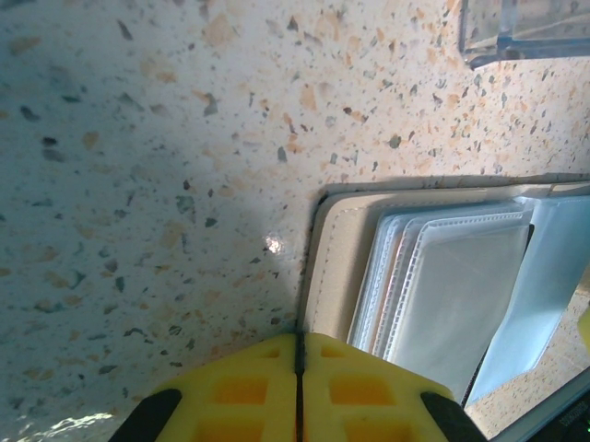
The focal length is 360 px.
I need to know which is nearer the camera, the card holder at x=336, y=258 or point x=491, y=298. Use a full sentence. From the camera's viewpoint, the closer of the card holder at x=336, y=258 and point x=491, y=298 is the card holder at x=336, y=258.
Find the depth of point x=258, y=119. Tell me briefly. From the lens, point x=258, y=119 is about 6.5cm away.
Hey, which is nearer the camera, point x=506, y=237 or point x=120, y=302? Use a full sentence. Between point x=120, y=302 and point x=506, y=237, the nearer to the camera turns out to be point x=120, y=302.
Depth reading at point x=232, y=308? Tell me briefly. The camera is separated from point x=232, y=308 by 7.9cm.
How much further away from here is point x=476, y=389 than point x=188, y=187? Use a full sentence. Behind point x=188, y=187, at a greater camera distance, sits point x=476, y=389, by 8.9cm.
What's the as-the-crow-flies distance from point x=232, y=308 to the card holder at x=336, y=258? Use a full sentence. The direct distance between point x=232, y=308 and the card holder at x=336, y=258 works out to 2.7cm.
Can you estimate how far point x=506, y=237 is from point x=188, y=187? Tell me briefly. Straight-line distance, point x=188, y=187 to point x=506, y=237: 9.2cm.
